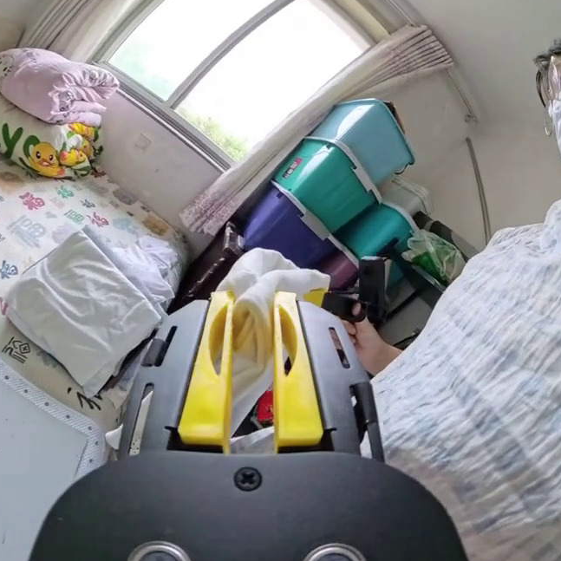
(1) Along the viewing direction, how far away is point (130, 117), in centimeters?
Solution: Roughly 151.7 cm.
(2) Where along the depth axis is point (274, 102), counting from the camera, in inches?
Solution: Roughly 75.9 in.
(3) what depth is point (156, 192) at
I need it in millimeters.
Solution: Roughly 1917 mm.
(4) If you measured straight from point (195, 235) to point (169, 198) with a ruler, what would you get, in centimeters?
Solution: Roughly 41.7 cm.
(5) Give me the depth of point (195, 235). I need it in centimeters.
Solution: Roughly 207.1 cm.
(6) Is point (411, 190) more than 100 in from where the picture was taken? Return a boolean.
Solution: False
